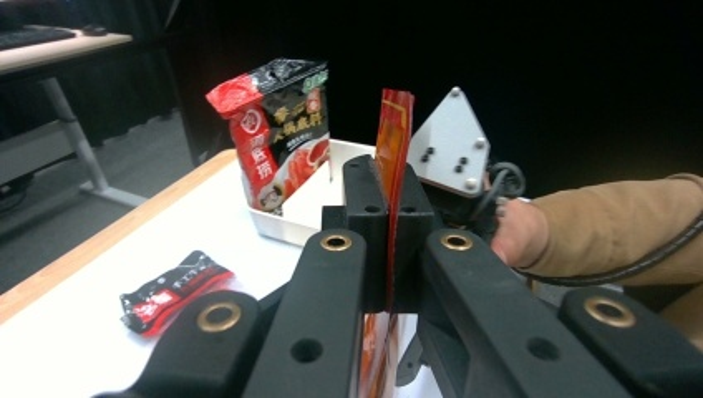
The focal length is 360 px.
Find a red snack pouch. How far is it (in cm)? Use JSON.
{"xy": [272, 101], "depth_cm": 41.1}
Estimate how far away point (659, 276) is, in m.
0.320
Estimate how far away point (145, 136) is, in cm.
232.8
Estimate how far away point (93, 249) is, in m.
0.486
